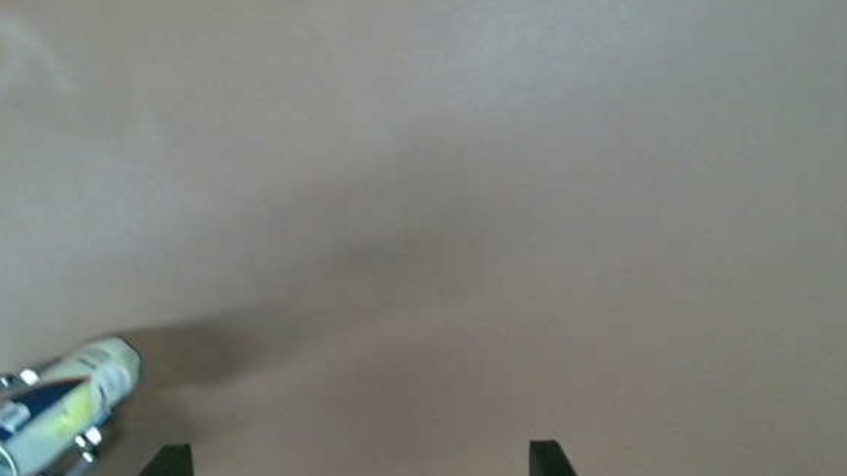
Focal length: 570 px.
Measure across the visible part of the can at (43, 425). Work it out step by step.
Physical size: about 7.6 cm
Edge pixels: (18, 388), (63, 454)
Apparent size = sqrt((63 - 18)^2 + (454 - 388)^2) = 80 px
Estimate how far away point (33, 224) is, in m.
0.65
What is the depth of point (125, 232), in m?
0.65
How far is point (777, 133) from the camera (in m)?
0.54
